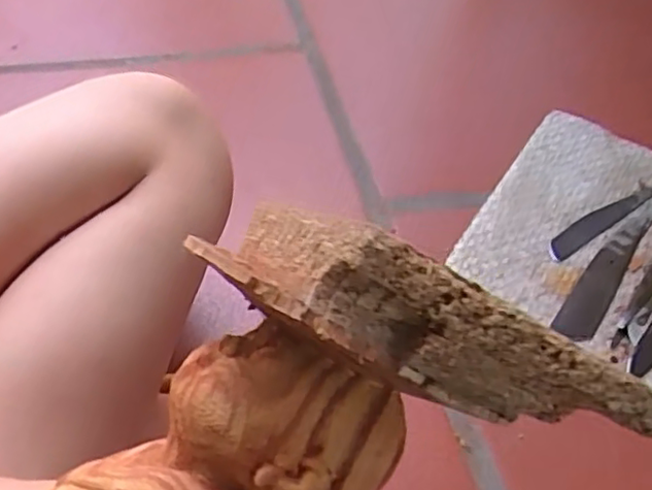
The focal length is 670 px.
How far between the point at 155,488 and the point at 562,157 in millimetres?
620

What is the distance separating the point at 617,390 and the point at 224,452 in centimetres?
7.5

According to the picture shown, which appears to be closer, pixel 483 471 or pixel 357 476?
pixel 357 476

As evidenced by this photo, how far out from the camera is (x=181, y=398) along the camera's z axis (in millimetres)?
141

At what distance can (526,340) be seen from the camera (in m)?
0.124

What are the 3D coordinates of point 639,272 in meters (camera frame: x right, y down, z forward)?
(0.253, 0.022, 0.594)

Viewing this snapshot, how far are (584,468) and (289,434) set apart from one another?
0.379 meters

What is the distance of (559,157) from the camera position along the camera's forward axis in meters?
0.684

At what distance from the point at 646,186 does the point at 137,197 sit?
1.695 feet

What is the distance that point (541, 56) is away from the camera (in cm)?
129.3

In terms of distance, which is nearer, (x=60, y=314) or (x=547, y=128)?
(x=60, y=314)

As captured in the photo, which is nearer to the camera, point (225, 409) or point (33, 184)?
point (225, 409)

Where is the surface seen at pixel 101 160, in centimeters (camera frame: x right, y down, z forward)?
(-12.3, -4.6, 35.0)

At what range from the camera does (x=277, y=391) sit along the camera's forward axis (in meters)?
0.139

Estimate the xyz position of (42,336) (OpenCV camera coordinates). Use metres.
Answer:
(-0.136, 0.045, 0.307)

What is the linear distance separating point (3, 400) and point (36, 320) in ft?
0.132

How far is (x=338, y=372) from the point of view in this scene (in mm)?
141

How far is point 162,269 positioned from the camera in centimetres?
33.1

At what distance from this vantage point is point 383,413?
0.145 metres

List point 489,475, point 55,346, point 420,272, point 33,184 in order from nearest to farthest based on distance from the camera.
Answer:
point 420,272, point 55,346, point 33,184, point 489,475

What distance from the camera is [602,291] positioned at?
578 mm

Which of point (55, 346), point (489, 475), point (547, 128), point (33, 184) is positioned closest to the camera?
point (55, 346)

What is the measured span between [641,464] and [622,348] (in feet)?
0.312
